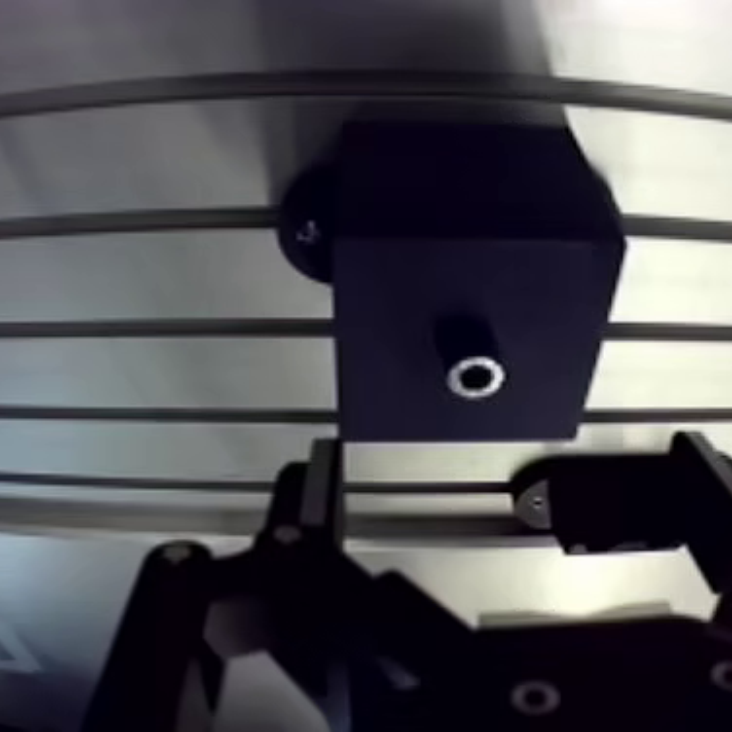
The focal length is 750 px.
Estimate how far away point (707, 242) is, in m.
0.259
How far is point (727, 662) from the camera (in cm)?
8.2
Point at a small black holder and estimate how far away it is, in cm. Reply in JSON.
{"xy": [452, 222], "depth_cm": 18.4}
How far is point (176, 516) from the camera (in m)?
0.373
